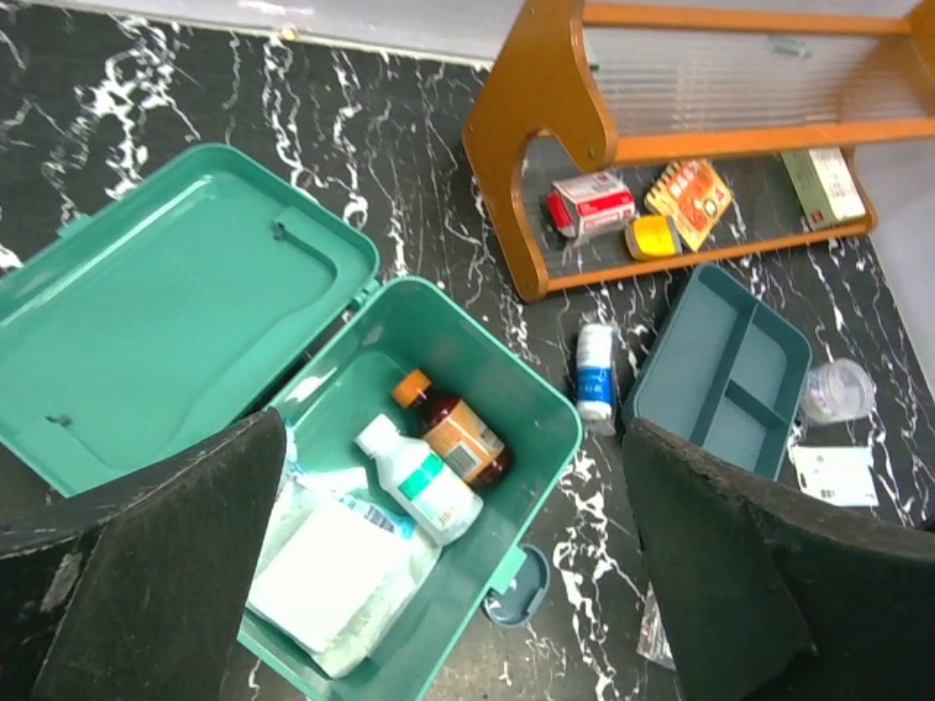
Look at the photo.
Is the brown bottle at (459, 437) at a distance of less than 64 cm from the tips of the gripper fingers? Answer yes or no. yes
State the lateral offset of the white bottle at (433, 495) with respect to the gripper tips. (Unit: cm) left 1.5 cm
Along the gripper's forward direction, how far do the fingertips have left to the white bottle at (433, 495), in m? about 0.098 m
